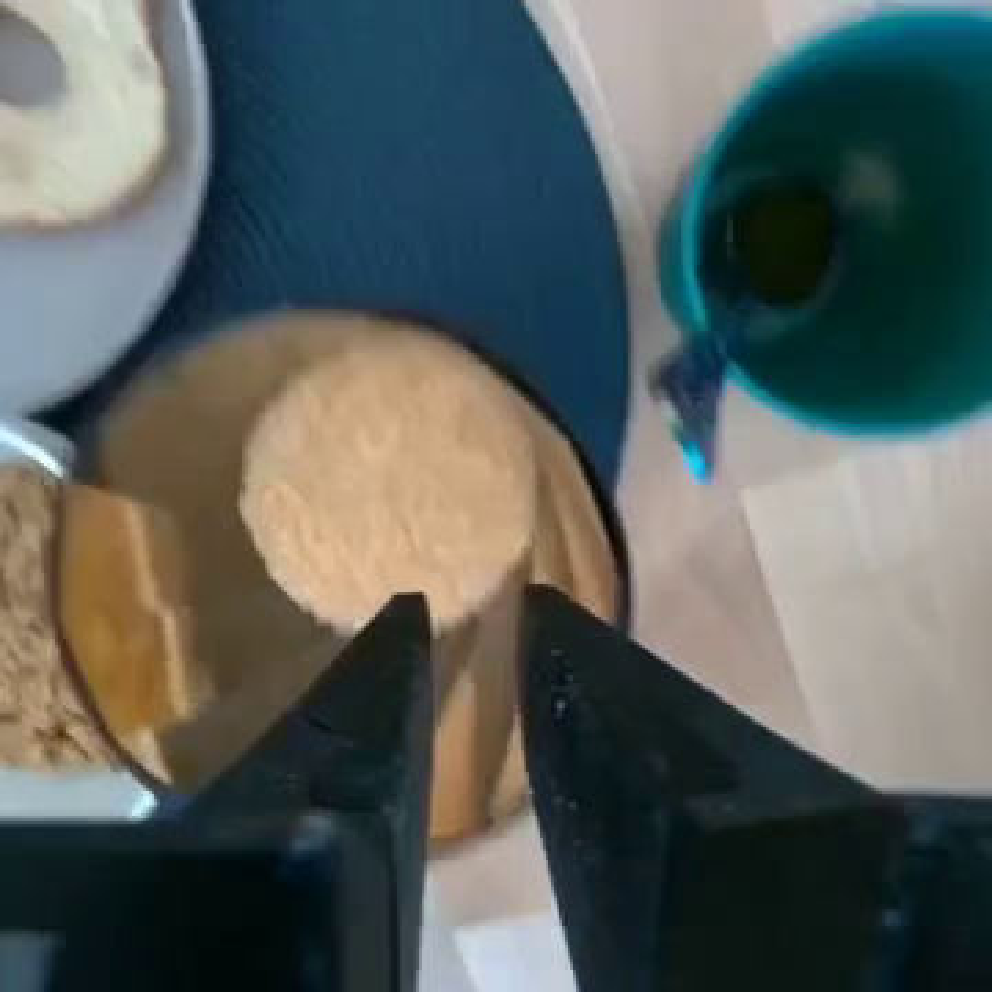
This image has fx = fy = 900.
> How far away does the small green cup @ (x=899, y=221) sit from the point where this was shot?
around 23 cm
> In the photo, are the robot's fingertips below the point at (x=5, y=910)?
no
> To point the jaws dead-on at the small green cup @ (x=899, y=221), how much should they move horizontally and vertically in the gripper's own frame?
right 13 cm and up 4 cm
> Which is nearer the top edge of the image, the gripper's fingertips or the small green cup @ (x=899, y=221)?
the small green cup @ (x=899, y=221)
